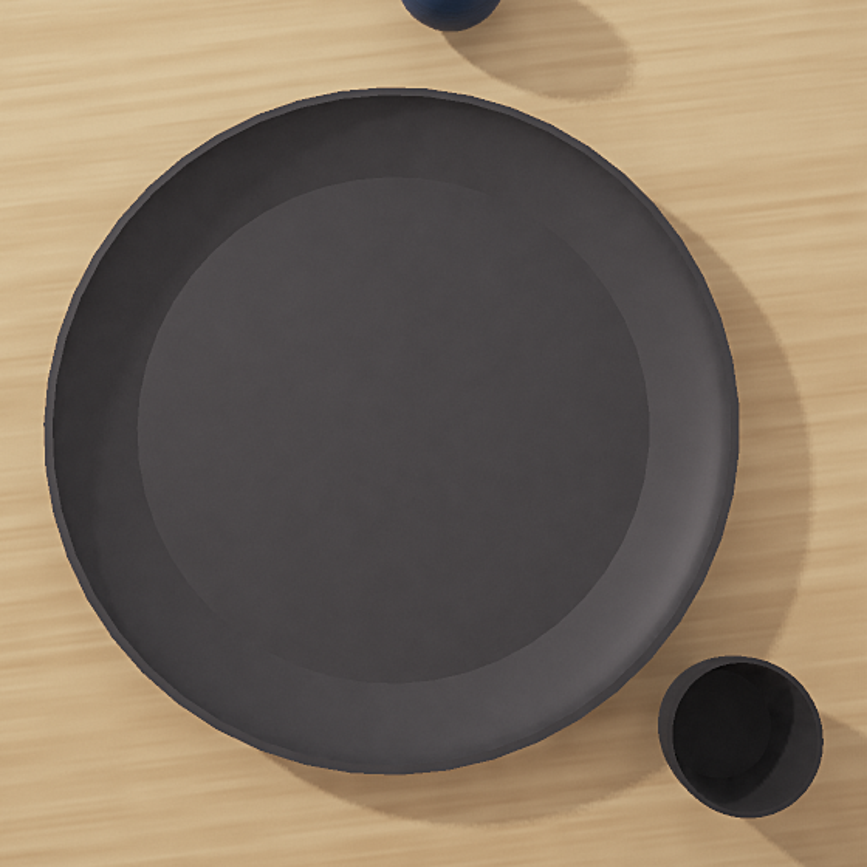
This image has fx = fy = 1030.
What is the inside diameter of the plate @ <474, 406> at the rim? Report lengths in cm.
23.7 centimeters.
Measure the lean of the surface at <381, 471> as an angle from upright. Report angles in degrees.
90 deg.
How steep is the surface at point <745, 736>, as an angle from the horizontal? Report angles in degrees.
0 deg.
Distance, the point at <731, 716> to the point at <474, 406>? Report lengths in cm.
14.1 centimeters.
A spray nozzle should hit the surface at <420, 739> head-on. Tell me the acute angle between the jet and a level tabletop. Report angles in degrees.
58 deg.
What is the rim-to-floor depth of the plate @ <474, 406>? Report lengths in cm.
1.6 centimeters.
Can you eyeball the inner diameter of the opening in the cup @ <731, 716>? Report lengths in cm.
4.6 centimeters.
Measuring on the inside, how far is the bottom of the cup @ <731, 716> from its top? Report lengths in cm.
3.2 centimeters.
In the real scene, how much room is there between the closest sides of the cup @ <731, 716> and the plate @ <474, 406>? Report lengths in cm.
1.0 centimeters.
